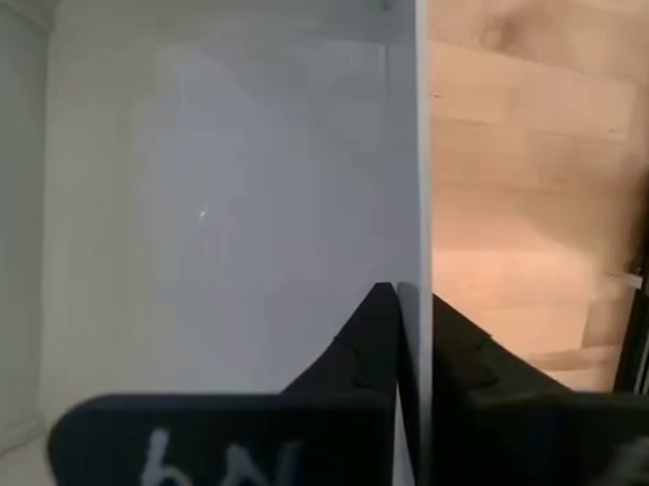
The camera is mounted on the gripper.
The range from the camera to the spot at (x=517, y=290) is 0.347 meters.
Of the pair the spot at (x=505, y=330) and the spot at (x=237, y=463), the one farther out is the spot at (x=505, y=330).
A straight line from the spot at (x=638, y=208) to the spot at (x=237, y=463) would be 0.452 meters long.
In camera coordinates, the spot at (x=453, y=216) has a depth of 0.310 meters.
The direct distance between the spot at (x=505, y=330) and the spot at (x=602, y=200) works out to 0.141 meters.
